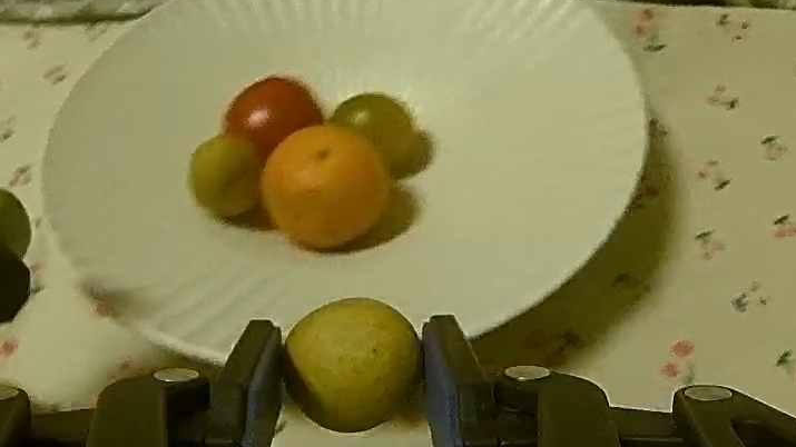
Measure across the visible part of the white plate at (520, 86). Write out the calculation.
Actual size ≈ 20.7 cm
Edges: (45, 177), (644, 120)
Size in the image = √((644 - 45)² + (177 - 120)²) = 602 px
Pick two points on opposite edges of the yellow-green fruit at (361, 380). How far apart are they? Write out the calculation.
Actual size ≈ 2.1 cm
Edges: (324, 305), (382, 422)
Size in the image = √((382 - 324)² + (422 - 305)²) = 131 px
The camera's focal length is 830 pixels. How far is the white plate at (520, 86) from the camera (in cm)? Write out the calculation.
Depth = focal length · actual size / size in the image = 830 · 20.7 / 602 = 28.5 cm
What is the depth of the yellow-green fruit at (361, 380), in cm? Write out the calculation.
Depth = focal length · actual size / size in the image = 830 · 2.1 / 131 = 13.3 cm
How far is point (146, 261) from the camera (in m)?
0.262
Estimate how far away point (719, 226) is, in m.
0.276
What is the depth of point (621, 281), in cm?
26.6
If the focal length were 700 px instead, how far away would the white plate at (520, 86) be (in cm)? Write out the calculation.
Depth = focal length · actual size / size in the image = 700 · 20.7 / 602 = 24.1 cm
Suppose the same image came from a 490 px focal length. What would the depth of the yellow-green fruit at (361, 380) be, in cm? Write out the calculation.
Depth = focal length · actual size / size in the image = 490 · 2.1 / 131 = 7.9 cm
